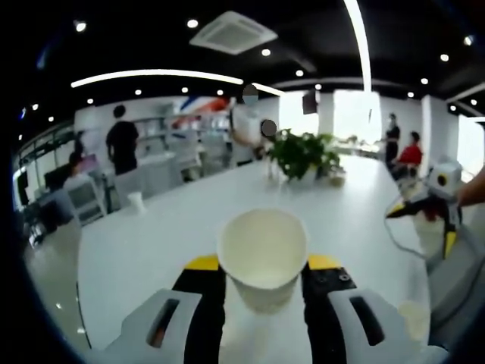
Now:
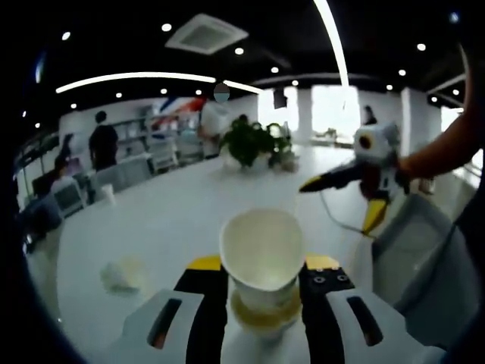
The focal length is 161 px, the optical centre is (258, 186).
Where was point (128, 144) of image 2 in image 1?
[147, 142]
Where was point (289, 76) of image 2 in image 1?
[312, 79]
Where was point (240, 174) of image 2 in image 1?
[285, 186]
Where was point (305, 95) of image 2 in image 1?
[326, 99]
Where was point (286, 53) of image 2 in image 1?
[312, 56]
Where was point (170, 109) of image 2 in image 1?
[190, 108]
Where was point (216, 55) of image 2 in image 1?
[241, 56]
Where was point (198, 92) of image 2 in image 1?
[220, 92]
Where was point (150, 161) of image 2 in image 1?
[172, 162]
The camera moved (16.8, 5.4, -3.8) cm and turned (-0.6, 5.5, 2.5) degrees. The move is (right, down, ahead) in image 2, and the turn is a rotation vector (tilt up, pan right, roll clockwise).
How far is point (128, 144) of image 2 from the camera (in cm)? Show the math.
Same point in image 1: (147, 142)
Lens distortion: too large to triangulate
Depth by eye ≈ 335.7 cm
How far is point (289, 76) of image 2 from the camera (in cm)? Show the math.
Same point in image 1: (312, 79)
Lens distortion: too large to triangulate
Depth by eye ≈ 393.3 cm
